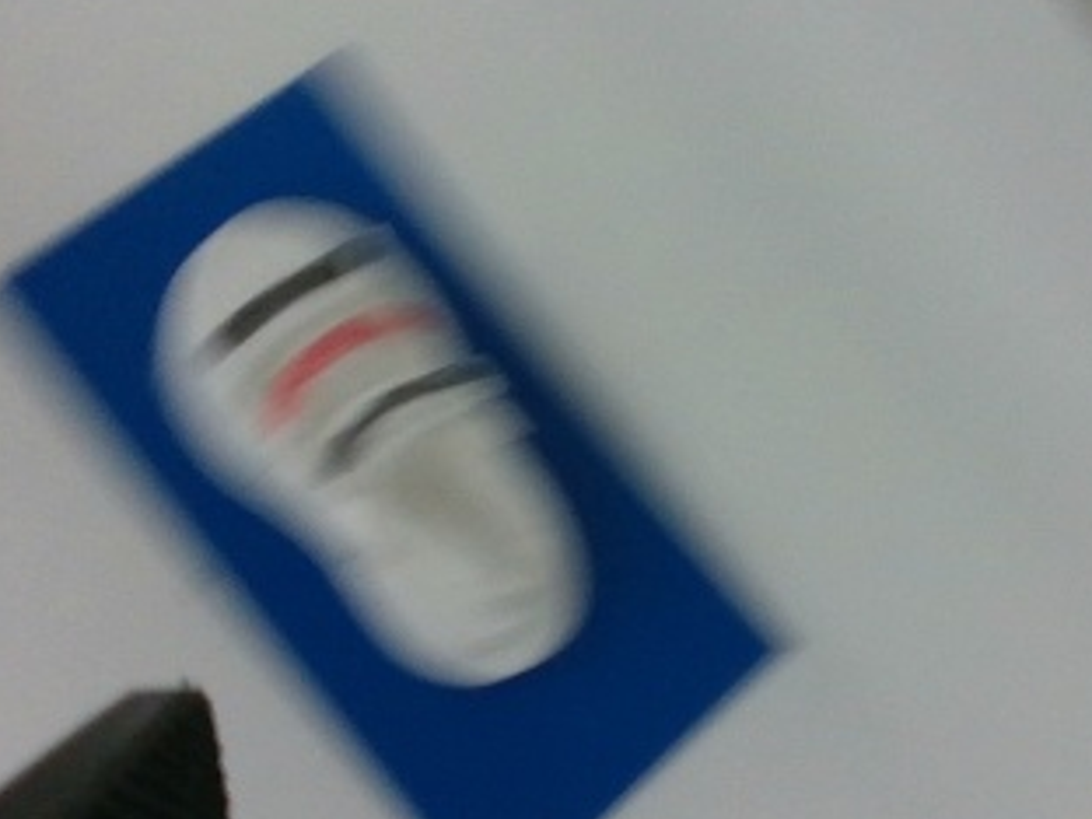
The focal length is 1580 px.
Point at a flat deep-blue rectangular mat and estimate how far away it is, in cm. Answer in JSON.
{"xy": [628, 677], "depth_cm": 38.5}
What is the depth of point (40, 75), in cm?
38.4
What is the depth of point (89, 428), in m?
0.367
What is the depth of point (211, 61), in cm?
39.6
